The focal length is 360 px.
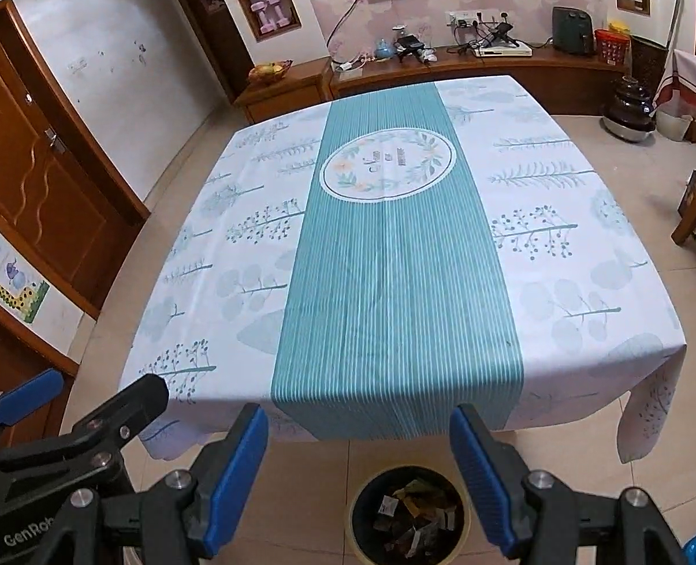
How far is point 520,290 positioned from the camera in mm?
304

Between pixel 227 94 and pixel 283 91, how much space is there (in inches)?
84.28

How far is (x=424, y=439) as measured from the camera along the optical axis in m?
0.823

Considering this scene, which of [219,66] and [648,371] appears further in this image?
[219,66]

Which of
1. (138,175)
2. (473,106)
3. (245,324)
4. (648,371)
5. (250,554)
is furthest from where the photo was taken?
(138,175)

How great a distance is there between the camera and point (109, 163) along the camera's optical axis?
6.007 ft

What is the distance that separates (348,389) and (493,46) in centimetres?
198.1

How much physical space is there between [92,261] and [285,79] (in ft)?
5.235

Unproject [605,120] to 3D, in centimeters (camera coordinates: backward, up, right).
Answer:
(-141.6, 93.9, 139.5)

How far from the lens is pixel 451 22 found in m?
1.603

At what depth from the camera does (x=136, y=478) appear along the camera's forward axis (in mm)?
963

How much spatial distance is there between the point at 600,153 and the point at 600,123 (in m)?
0.378

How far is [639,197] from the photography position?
1.114m

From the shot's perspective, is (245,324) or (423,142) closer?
(245,324)

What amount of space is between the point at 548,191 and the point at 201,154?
9.082 ft

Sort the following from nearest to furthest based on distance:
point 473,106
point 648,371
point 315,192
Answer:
1. point 648,371
2. point 315,192
3. point 473,106

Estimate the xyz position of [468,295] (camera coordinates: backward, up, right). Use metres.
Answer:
(-0.317, -0.011, 0.112)

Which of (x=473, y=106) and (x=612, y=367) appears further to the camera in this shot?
(x=473, y=106)

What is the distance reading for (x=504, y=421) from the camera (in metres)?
0.319

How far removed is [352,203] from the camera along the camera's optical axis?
45.1 centimetres

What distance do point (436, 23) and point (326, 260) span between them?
202.7 centimetres

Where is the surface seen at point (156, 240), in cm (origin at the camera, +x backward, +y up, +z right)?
(-191.5, 27.5, -116.1)

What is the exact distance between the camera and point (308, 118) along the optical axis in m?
0.681
